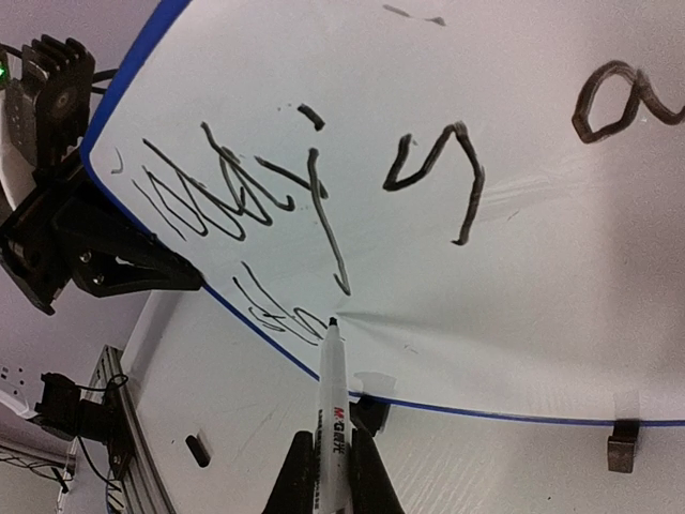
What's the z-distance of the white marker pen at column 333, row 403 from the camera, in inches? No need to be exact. Approximately 4 inches.
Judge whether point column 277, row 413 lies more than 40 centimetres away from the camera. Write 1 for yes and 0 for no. 0
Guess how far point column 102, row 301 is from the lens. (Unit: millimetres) It's about 613 millimetres away.
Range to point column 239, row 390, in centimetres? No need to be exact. 34 centimetres from the camera.
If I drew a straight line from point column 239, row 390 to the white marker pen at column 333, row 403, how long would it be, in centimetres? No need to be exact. Approximately 27 centimetres.
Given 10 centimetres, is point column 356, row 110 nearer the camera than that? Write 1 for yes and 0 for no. 1
